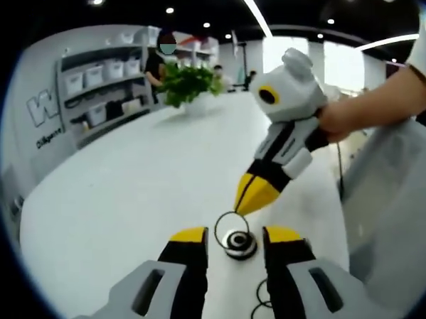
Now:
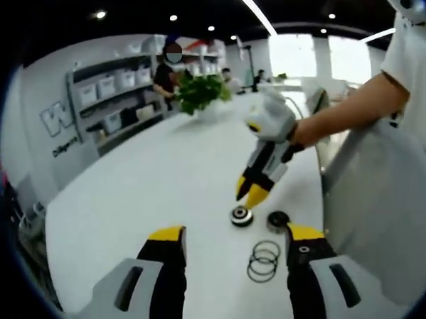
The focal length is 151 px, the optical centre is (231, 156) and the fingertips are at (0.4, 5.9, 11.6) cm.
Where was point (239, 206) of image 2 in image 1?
[238, 231]
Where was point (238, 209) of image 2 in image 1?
[236, 234]
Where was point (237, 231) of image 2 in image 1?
[236, 265]
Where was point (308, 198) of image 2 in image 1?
[326, 212]
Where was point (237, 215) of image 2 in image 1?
[236, 245]
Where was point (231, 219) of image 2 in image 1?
[227, 250]
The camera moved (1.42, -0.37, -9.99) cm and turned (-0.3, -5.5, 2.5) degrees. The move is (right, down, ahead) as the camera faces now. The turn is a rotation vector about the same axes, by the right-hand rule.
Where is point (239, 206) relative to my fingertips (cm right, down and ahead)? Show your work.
Match in image 1: (238, 231)
Lens distortion: too large to triangulate
Estimated depth ~ 28.0 cm
Right of the camera ~ 1.6 cm
Down from the camera ~ 9.6 cm
From the fingertips = (right, down, depth) - fingertips = (1.6, 9.6, 28.0) - (0.4, 5.9, 11.6) = (1.2, 3.7, 16.4) cm
Between the fingers? no
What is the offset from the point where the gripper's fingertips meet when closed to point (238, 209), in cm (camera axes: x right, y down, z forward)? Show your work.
Match in image 1: (236, 234)
Lens distortion: too large to triangulate
Estimated depth ~ 27.5 cm
Right of the camera ~ 1.3 cm
Down from the camera ~ 10.0 cm
From the fingertips = (right, down, depth) - fingertips = (1.3, 10.0, 27.5) - (0.4, 5.9, 11.6) = (0.9, 4.1, 15.9) cm
Between the fingers? no
